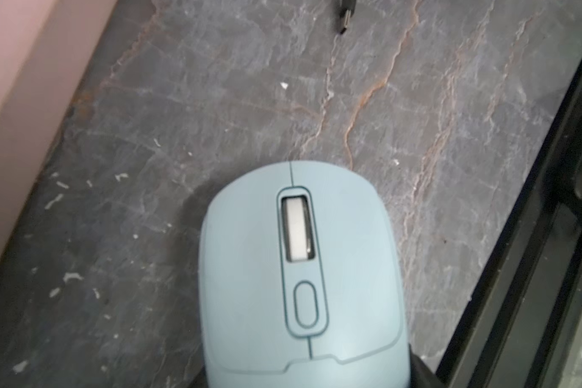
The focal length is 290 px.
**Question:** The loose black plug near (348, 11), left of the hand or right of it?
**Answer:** right

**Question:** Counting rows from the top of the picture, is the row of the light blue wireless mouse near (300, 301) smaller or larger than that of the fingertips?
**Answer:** smaller

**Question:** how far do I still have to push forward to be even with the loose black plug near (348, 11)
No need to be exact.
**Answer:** roughly 10 centimetres

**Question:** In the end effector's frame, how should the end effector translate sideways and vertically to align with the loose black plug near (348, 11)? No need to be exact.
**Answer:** right by 2 centimetres and up by 10 centimetres

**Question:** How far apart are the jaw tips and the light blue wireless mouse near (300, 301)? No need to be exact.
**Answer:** roughly 4 centimetres

